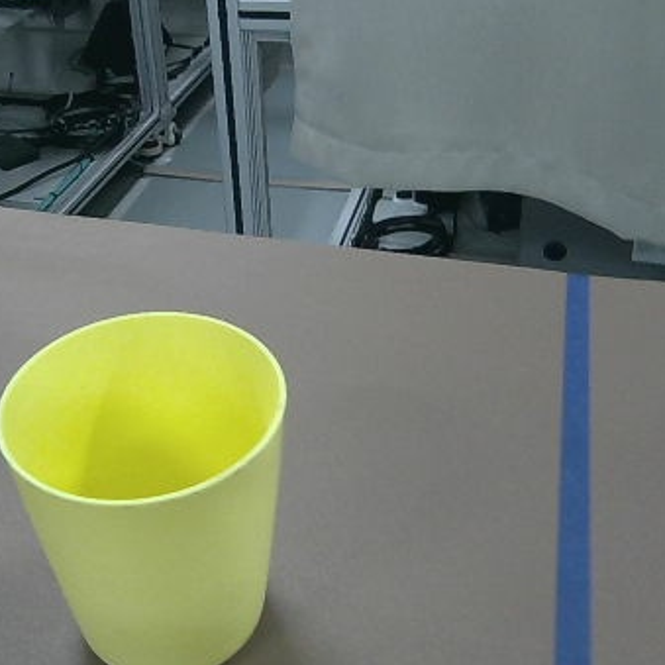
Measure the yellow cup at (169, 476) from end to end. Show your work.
True size ~ 10.3 cm
Edges: (104, 322), (241, 646)
Size in pixels = sqrt((241 - 104)**2 + (646 - 322)**2) = 352 px
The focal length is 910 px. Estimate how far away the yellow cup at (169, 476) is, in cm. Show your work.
Depth = focal length * true size / size in pixels = 910 * 10.3 / 352 = 26.6 cm
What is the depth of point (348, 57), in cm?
99.2
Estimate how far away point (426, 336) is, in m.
0.40
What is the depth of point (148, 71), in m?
2.39
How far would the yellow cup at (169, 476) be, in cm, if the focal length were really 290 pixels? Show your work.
Depth = focal length * true size / size in pixels = 290 * 10.3 / 352 = 8.5 cm
